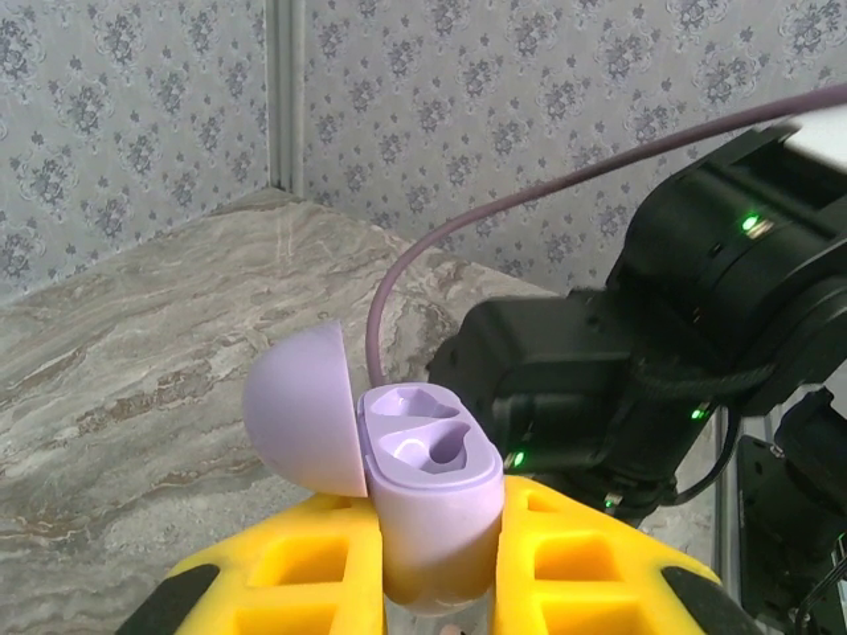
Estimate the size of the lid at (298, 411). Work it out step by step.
Real span ≈ 2.3 cm
Edge pixels: (287, 338), (310, 488)
Apparent span = √((310 − 287)² + (488 − 338)²) = 152 px
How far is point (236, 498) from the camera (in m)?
0.401
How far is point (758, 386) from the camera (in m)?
0.182
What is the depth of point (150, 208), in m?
0.681
